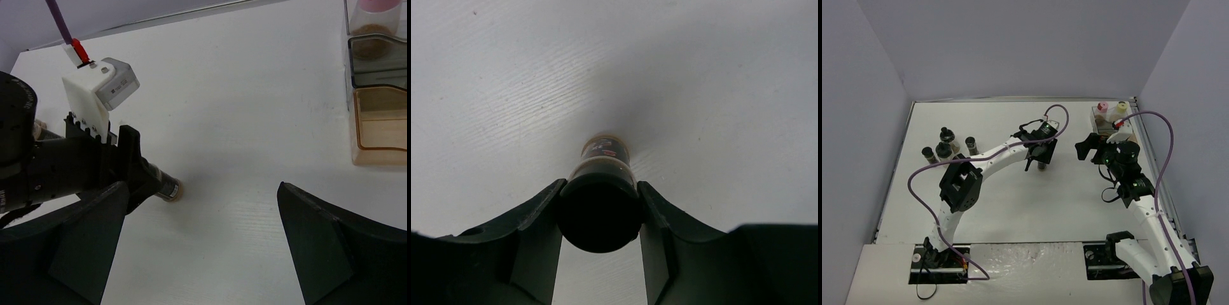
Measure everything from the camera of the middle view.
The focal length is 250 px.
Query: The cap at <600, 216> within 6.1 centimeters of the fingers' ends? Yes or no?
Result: Yes
